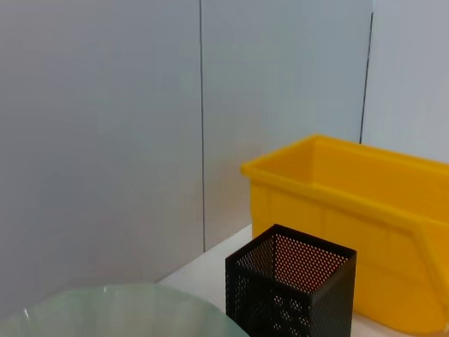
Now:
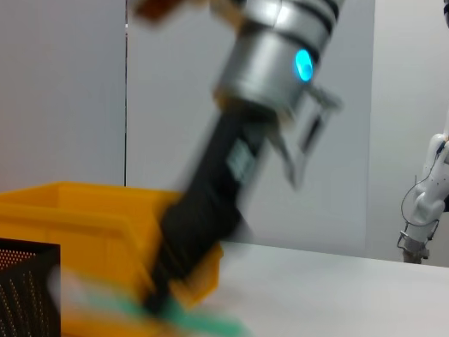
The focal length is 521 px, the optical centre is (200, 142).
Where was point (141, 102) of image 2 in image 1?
[389, 26]
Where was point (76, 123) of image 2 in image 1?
[322, 60]
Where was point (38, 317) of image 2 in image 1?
[338, 321]
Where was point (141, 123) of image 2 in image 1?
[387, 50]
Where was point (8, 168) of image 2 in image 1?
[264, 117]
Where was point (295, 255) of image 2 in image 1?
out of view
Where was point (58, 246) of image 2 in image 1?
[355, 252]
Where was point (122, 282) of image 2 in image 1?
[405, 277]
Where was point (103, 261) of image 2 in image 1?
[385, 252]
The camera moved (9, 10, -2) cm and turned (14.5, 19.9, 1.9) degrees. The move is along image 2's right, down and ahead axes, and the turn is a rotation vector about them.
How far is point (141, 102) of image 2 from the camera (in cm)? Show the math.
Match in image 1: (389, 26)
Lens distortion: small
Corrected for the turn = (389, 26) rotated by (-14.5, -19.9, -1.9) degrees = (196, 161)
Shift in y = 161 - 102 = 59 px
Pixels from centre = 161 - 142 = 19 px
Depth = (focal length · move down - pixels from centre · move ahead) / shift = (521 · 10 - 19 · (-2)) / 59 = (5210 - (-38)) / 59 = 5248 / 59 = 88.9 cm
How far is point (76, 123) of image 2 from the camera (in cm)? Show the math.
Match in image 1: (322, 60)
Lens distortion: small
Corrected for the turn = (322, 60) rotated by (-14.5, -19.9, -1.9) degrees = (137, 193)
Shift in y = 193 - 123 = 70 px
Pixels from centre = 193 - 142 = 51 px
Depth = (focal length · move down - pixels from centre · move ahead) / shift = (521 · 10 - 51 · (-2)) / 70 = (5210 - (-102)) / 70 = 5312 / 70 = 75.9 cm
